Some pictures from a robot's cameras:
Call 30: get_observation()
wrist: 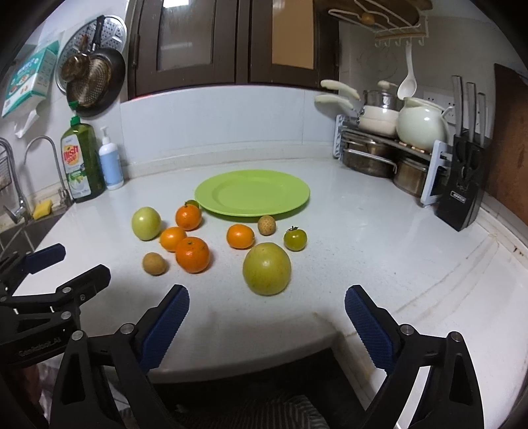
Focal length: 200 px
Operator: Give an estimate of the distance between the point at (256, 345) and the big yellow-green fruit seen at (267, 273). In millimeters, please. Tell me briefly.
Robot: Around 65 mm.
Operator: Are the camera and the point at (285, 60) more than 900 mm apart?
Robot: no
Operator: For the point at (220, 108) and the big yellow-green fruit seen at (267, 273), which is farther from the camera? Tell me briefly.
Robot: The point at (220, 108), by depth.
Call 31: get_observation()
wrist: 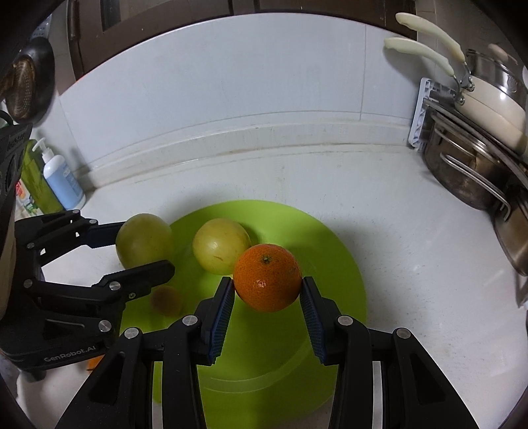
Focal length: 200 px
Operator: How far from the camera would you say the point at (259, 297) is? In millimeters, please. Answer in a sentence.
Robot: The depth is 103 mm.
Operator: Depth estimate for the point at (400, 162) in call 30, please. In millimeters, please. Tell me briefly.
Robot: 465 mm, roughly.
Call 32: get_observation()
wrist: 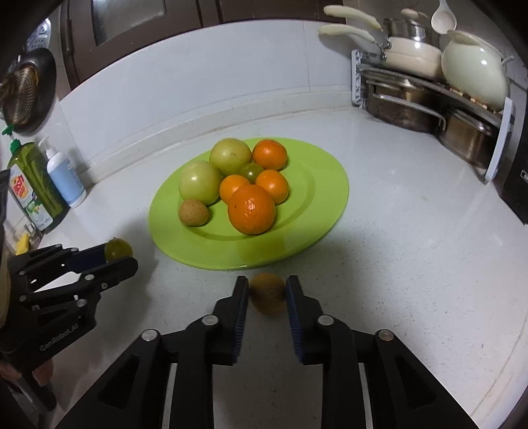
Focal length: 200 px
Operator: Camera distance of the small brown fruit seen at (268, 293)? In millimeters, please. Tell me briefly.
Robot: About 117 mm from the camera.
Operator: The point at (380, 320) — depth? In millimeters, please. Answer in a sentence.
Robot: I'd say 113 mm.
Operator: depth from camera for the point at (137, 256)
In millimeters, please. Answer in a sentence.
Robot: It's 183 mm away.
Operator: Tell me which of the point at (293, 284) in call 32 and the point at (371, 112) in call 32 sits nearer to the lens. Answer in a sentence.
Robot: The point at (293, 284) in call 32 is the nearer one.
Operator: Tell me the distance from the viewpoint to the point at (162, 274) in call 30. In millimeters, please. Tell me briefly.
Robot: Looks like 215 mm.
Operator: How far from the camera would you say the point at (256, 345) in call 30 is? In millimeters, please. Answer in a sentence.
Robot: I'd estimate 151 mm.
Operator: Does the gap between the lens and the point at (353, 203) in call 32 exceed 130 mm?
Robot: yes
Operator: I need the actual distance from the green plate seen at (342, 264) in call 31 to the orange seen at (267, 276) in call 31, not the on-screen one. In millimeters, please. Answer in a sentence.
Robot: My estimate is 88 mm.
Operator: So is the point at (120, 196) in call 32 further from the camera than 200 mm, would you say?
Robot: yes
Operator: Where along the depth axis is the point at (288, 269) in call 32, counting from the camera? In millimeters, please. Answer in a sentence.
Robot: Its depth is about 152 mm.
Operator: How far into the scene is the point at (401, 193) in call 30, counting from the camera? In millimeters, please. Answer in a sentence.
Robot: The depth is 448 mm.
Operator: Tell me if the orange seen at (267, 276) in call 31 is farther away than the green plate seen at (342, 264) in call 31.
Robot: no
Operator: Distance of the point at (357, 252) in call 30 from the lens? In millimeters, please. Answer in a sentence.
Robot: It's 255 mm away.
